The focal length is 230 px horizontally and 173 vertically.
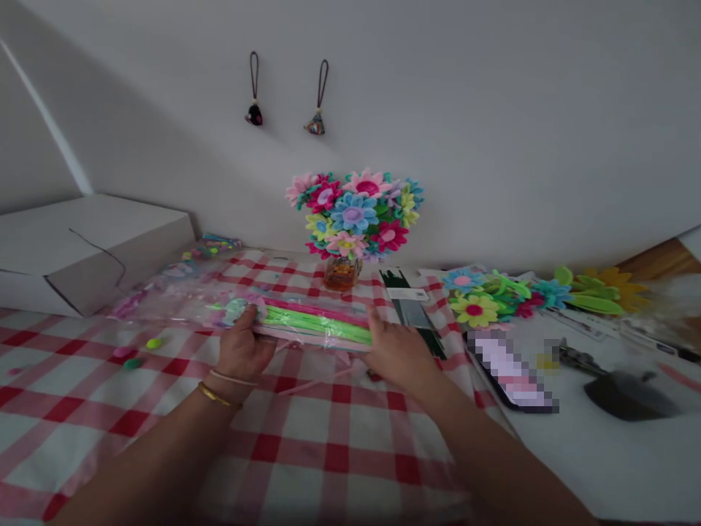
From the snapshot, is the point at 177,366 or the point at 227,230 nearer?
the point at 177,366

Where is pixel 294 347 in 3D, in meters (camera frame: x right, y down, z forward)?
(-0.101, 0.200, 0.398)

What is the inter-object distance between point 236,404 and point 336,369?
0.556 ft

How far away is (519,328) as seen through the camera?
56.8cm

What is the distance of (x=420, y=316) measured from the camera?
0.546 metres

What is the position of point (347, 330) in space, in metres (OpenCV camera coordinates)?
(-0.006, 0.122, 0.312)

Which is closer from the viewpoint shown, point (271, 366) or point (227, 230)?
point (271, 366)

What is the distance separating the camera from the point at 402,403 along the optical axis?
0.342m

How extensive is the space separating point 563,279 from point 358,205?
71.6 centimetres

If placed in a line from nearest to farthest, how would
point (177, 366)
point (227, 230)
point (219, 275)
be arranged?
point (177, 366) < point (219, 275) < point (227, 230)

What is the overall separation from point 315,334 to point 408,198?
329mm

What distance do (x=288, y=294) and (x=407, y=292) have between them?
1.027 feet

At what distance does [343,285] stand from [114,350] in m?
0.431

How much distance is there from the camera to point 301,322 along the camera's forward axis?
31.1 cm

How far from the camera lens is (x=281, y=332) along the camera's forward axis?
30.4 centimetres

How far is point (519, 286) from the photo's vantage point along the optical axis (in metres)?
0.489

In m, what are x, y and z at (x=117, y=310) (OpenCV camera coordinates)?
(-0.377, 0.103, 0.332)

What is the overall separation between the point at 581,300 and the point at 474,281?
41.3cm

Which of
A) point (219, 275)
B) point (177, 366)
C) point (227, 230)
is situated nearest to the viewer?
point (177, 366)

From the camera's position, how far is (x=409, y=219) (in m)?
0.420

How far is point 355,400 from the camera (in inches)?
13.20

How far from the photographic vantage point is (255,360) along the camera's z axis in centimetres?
27.3
